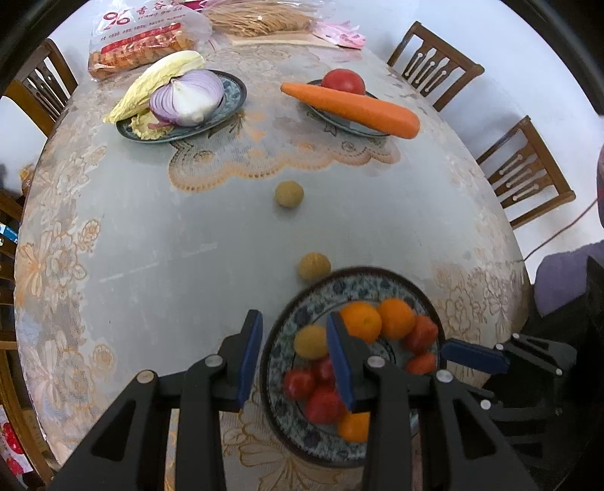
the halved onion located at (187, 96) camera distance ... 0.185 meters
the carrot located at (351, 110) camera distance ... 0.232 meters
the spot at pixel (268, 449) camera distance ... 0.141 meters
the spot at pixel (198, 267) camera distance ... 0.181 meters
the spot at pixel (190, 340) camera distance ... 0.161 meters
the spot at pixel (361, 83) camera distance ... 0.249 meters
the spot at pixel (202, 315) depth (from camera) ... 0.170 meters
